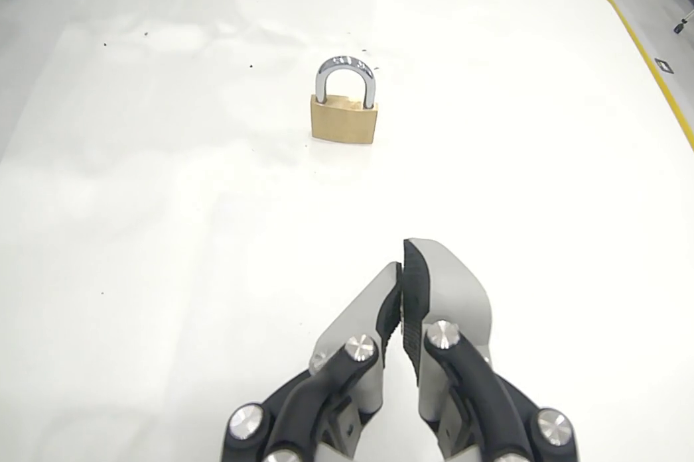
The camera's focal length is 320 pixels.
### How wide do my fingers need to spread to hold the brass padlock at x=340, y=118 in mm? Return JSON.
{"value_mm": 43}

### Measure how far the brass padlock at x=340, y=118 and the silver shackle at x=337, y=63 are from each other. Use mm. Return JSON.
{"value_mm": 34}

